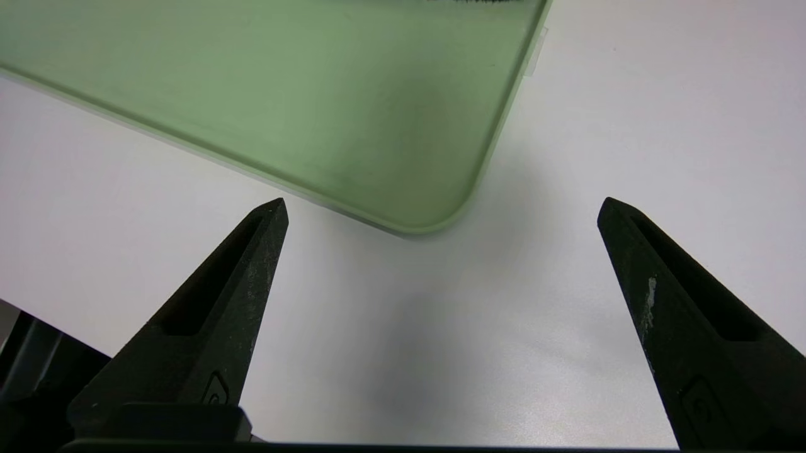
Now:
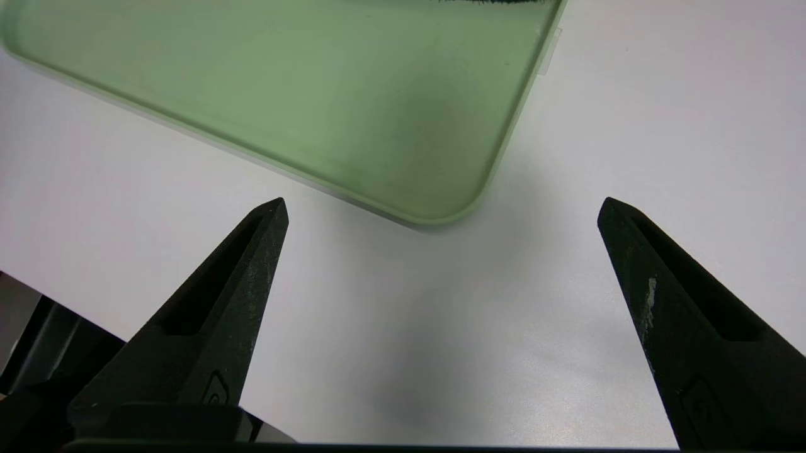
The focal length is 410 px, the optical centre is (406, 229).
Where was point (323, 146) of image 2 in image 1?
[306, 153]
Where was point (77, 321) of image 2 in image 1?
[58, 336]
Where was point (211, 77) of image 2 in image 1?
[187, 82]
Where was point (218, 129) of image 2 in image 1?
[196, 136]
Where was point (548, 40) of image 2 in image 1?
[535, 39]
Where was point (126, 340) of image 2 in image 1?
[110, 356]
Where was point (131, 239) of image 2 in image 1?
[111, 252]
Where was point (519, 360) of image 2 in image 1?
[510, 368]
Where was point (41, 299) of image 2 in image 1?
[20, 315]
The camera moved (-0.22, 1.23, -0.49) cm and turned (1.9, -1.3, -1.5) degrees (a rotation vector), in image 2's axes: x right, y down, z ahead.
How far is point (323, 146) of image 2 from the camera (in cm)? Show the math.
In image 1: (306, 153)
Lens distortion: small
Corrected for the turn = (306, 153) rotated by (-1.9, 1.3, 1.5) degrees = (318, 165)
Disparity in y = 165 - 146 = 19 px
Pixels from centre = 165 - 229 = -64 px
Depth = (focal length * move down - pixels from centre * move ahead) / disparity = (410 * 1.23 - (-64) * (-0.49)) / 19 = (504.3 - 31.36) / 19 = 472.94 / 19 = 24.9 cm
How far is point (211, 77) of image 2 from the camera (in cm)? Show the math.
In image 1: (187, 82)
Lens distortion: small
Corrected for the turn = (187, 82) rotated by (-1.9, 1.3, 1.5) degrees = (205, 93)
Disparity in y = 93 - 77 = 16 px
Pixels from centre = 93 - 229 = -136 px
Depth = (focal length * move down - pixels from centre * move ahead) / disparity = (410 * 1.23 - (-136) * (-0.49)) / 16 = (504.3 - 66.64) / 16 = 437.66 / 16 = 27.4 cm
